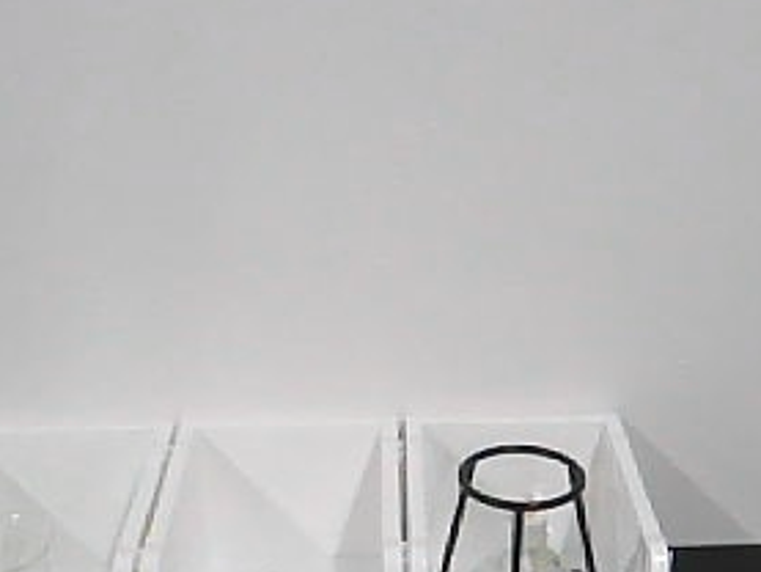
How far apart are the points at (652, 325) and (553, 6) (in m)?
0.226
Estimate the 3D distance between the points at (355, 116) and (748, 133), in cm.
25.8
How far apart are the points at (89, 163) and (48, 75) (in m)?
0.059
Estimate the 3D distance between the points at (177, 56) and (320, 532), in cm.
34.6
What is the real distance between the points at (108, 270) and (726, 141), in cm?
41.9
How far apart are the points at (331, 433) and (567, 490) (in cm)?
17.3
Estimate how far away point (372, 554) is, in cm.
99.2
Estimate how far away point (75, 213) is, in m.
0.889
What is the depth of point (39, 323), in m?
0.919
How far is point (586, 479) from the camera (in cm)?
95.9
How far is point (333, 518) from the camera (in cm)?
97.9
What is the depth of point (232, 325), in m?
0.927
